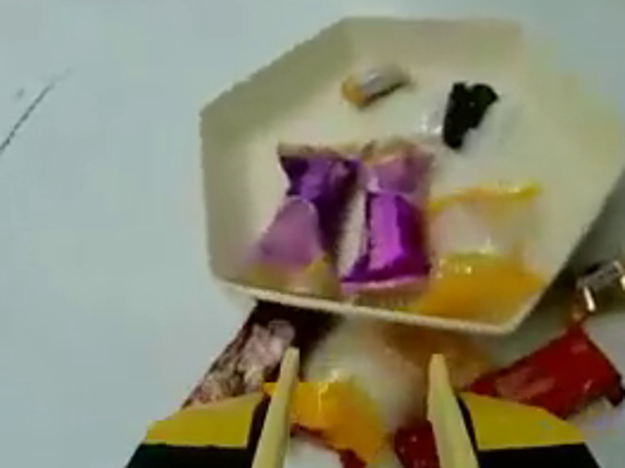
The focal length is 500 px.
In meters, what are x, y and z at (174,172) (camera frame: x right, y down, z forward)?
(-0.083, -0.036, 0.294)

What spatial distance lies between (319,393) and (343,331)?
51mm

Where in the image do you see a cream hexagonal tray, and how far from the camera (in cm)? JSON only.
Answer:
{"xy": [248, 131], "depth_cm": 28.1}

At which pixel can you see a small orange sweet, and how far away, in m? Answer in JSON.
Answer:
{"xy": [374, 84], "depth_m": 0.283}

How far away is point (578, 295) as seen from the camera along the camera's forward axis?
18.4 cm

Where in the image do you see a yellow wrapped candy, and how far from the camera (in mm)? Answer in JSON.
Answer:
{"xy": [352, 414], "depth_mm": 151}

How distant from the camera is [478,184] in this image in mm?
232

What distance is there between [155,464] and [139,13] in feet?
1.590

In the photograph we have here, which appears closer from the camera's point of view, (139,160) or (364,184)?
(364,184)

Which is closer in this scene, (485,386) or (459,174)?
(485,386)

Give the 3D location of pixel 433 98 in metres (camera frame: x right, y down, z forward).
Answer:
(0.070, -0.078, 0.279)

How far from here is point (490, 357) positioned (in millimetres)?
186

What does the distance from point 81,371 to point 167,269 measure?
70mm

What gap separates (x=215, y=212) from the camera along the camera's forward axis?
0.747 feet

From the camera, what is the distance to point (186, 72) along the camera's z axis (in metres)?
0.360

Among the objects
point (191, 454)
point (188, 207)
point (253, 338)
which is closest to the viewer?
point (191, 454)

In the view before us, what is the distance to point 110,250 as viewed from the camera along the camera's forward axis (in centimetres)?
26.7

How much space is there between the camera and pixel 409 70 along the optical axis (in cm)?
29.8

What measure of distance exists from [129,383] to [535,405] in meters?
0.173

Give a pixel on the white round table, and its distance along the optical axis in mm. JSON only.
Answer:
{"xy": [36, 241], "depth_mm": 286}

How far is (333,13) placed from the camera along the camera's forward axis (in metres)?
0.369

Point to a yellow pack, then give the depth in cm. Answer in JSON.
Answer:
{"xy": [474, 281], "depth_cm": 17.3}
